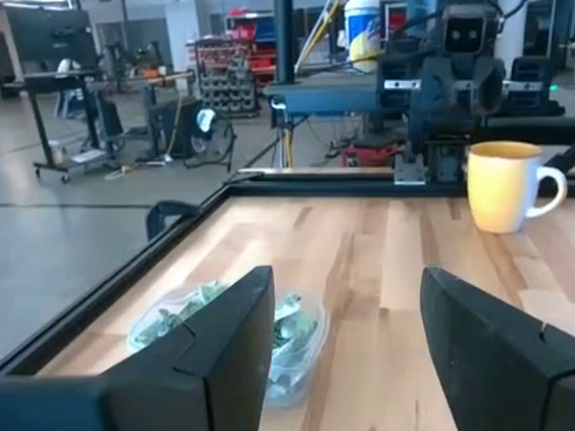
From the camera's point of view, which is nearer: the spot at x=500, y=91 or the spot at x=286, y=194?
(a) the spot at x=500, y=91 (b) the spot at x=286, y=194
a

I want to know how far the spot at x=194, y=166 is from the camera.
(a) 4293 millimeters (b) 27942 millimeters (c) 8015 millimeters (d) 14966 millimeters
a

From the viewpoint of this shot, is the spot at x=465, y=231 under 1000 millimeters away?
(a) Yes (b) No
a

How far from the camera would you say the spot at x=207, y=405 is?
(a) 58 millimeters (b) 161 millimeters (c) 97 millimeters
a

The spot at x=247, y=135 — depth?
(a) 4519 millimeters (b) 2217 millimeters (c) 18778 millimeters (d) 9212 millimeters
a

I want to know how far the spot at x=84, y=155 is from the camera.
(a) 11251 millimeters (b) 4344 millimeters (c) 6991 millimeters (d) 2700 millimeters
b

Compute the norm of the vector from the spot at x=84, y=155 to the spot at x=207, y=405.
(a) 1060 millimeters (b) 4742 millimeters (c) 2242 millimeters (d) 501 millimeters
b

